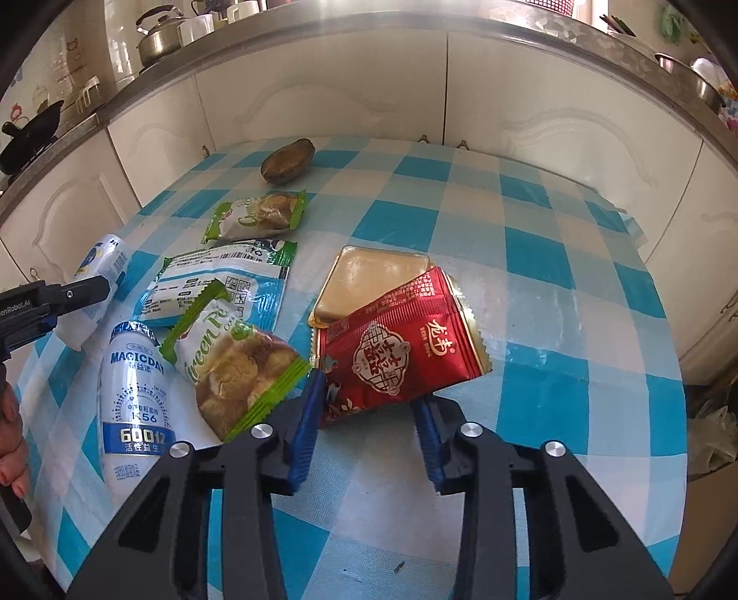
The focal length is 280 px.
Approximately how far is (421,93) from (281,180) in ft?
0.686

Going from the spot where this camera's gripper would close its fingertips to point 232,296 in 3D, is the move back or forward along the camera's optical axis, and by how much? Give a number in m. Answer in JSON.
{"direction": "forward", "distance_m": 0.026}

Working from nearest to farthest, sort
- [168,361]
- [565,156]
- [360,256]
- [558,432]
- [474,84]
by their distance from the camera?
[558,432]
[168,361]
[360,256]
[474,84]
[565,156]

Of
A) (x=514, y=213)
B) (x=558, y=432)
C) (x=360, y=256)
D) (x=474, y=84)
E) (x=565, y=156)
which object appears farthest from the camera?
(x=565, y=156)

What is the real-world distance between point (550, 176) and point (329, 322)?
1.094 ft

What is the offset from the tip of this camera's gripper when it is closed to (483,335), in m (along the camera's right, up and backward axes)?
(0.060, 0.021, -0.017)

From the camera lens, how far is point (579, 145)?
251 mm

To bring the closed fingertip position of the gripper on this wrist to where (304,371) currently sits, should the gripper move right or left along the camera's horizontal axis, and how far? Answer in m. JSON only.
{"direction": "left", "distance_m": 0.030}

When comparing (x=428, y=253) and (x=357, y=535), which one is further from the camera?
(x=428, y=253)

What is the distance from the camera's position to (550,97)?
8.68 inches

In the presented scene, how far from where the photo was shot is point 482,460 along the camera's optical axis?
63 mm

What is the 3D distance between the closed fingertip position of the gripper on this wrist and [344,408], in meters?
0.027

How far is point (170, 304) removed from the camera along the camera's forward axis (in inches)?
5.78

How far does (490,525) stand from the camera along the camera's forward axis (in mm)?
43

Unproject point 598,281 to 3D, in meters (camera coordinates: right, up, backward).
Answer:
(0.177, 0.019, -0.169)

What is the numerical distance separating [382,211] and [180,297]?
164 millimetres

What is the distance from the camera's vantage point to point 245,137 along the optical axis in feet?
1.271

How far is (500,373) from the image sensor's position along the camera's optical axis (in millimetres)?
131

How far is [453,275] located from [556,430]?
0.366 feet

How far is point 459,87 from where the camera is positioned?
258 millimetres

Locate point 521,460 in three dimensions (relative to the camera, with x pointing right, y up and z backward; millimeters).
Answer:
(44, -45, -65)

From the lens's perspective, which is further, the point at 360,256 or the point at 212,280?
the point at 360,256

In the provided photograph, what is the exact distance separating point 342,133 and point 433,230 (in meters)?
0.258

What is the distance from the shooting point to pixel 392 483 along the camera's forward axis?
0.102 metres

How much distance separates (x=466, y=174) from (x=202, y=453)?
12.37 inches

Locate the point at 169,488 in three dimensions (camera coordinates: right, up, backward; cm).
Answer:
(-5.0, -4.5, -4.6)

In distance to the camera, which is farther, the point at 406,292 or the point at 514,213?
the point at 514,213
